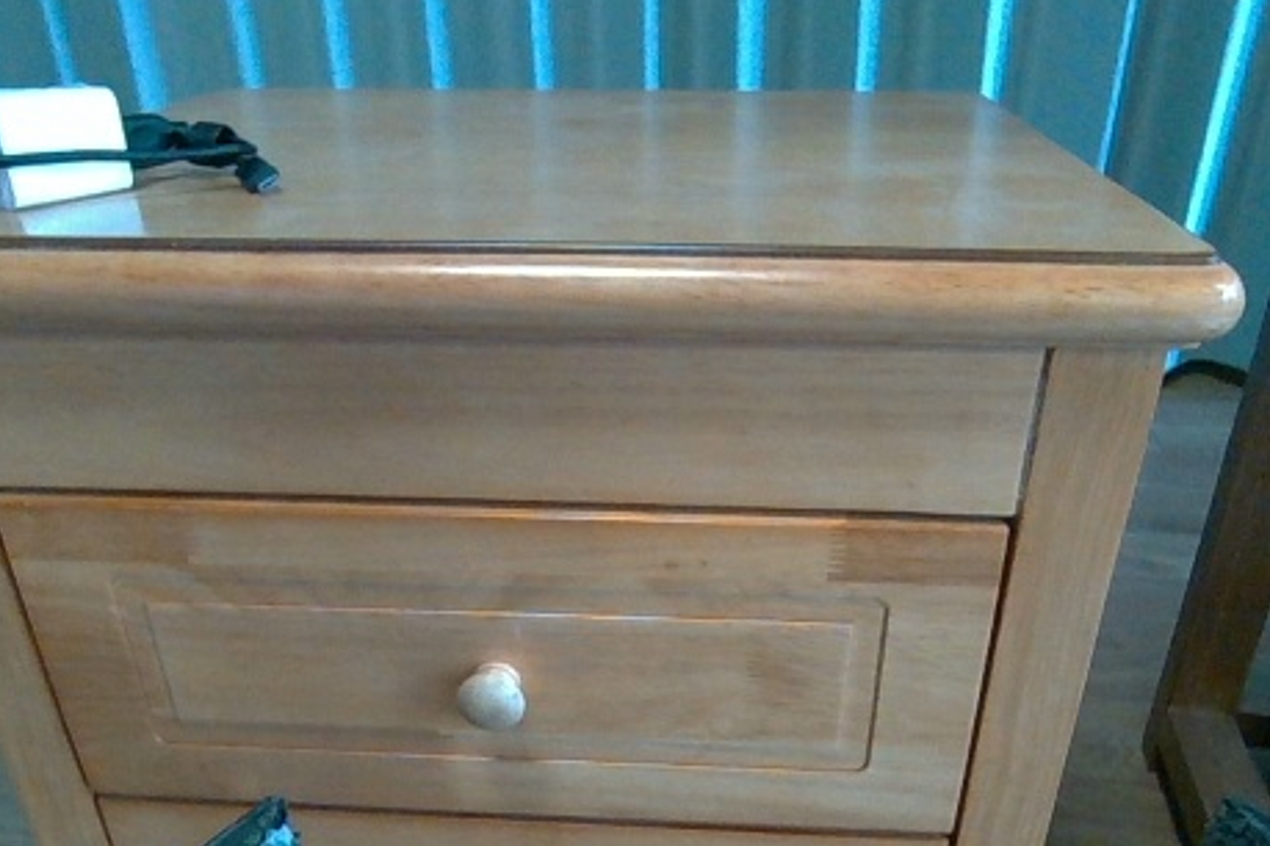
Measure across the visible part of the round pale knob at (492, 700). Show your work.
True span ≈ 2.6 cm
Edges: (492, 662), (492, 731)
Span in pixels = 731 - 662 = 69 px
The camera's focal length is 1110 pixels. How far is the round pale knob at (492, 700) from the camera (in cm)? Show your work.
Depth = focal length × true span / span in pixels = 1110 × 2.6 / 69 = 41.8 cm
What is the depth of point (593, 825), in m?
0.468
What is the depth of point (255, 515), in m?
0.395
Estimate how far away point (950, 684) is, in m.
0.417
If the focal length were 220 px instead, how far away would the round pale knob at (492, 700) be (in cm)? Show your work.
Depth = focal length × true span / span in pixels = 220 × 2.6 / 69 = 8.3 cm
